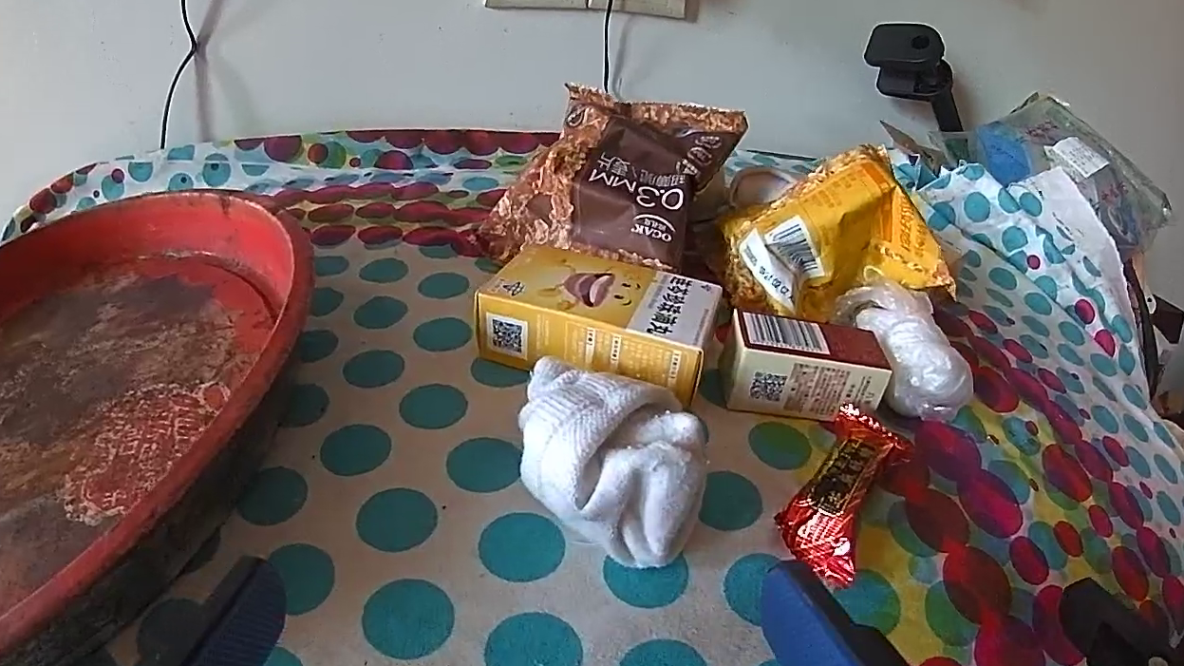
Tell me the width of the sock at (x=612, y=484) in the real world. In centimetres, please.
Maybe 5.2 centimetres.
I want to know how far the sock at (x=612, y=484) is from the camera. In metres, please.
Maybe 0.147 metres.
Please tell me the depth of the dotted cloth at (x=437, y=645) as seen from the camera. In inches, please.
The dotted cloth at (x=437, y=645) sits about 5.5 inches away.
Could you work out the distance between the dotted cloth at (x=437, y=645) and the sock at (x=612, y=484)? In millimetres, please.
Straight line: 62 millimetres.
